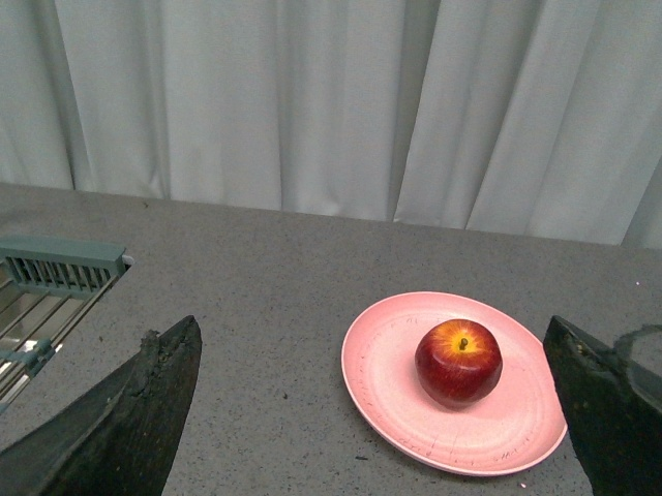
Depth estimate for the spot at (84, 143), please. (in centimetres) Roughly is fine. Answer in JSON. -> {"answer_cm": 73}
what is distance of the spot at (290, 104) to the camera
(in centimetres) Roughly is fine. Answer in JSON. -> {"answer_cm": 65}
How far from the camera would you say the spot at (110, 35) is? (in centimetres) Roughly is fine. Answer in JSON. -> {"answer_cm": 61}
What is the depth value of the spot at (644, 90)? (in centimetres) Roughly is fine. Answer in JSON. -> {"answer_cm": 58}
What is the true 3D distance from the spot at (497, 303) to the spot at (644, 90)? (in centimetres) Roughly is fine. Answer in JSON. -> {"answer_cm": 37}
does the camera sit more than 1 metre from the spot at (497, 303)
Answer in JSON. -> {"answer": false}
